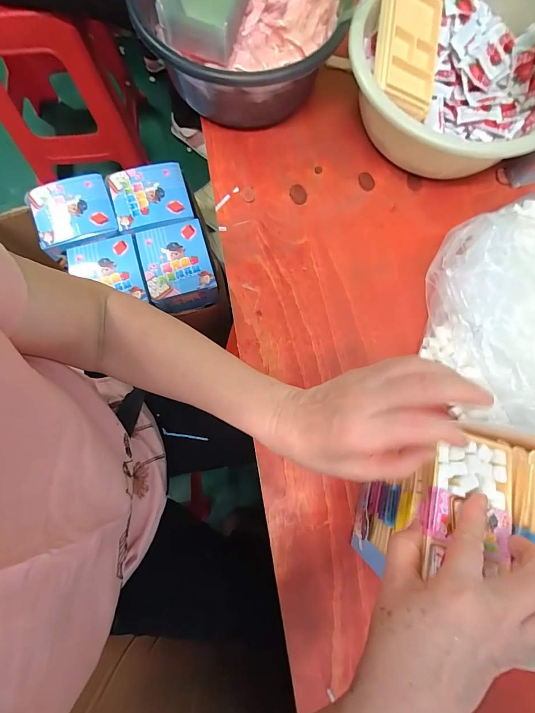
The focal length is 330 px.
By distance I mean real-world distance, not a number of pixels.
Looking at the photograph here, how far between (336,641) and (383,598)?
0.668ft

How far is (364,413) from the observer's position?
0.220 meters

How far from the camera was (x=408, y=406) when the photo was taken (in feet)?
0.699

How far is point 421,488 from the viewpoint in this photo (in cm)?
28.7

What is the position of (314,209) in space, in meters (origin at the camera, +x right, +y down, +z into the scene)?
(0.067, -0.199, 0.472)

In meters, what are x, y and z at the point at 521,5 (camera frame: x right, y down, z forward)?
(0.344, -0.468, 0.470)

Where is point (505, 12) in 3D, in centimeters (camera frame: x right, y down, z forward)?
(33.1, -47.2, 48.3)

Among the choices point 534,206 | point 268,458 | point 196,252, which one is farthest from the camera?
point 196,252

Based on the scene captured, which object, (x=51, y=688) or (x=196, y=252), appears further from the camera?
(x=196, y=252)

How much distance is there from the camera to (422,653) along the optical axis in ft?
0.608

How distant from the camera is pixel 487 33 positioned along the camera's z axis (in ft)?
1.524

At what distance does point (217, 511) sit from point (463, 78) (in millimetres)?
1063

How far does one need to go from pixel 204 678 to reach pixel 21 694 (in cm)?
40.4

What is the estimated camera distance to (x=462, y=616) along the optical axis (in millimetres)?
190

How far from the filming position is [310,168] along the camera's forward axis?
0.484m

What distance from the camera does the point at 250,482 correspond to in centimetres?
106.0

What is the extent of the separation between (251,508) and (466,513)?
877 mm

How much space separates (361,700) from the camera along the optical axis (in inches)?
7.11

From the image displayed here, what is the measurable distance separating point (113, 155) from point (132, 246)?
54.0 cm

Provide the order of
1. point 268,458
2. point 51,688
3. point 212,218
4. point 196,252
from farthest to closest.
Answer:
point 212,218 > point 196,252 > point 268,458 > point 51,688

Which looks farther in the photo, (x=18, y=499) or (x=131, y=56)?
(x=131, y=56)

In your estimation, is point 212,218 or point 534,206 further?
point 212,218

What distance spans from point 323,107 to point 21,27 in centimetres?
78.5
